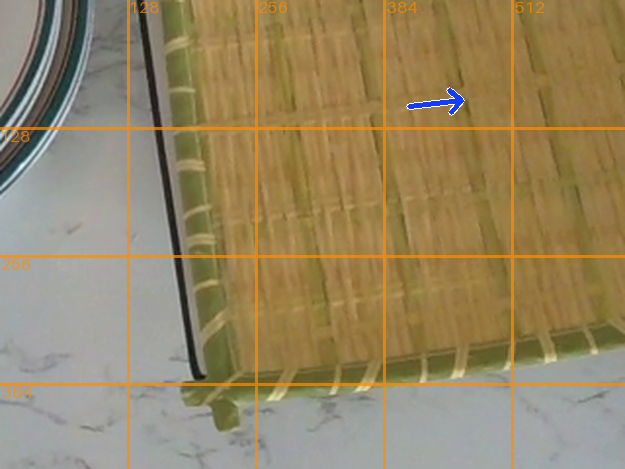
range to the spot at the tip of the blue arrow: 12.1 inches.
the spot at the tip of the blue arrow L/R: Right.
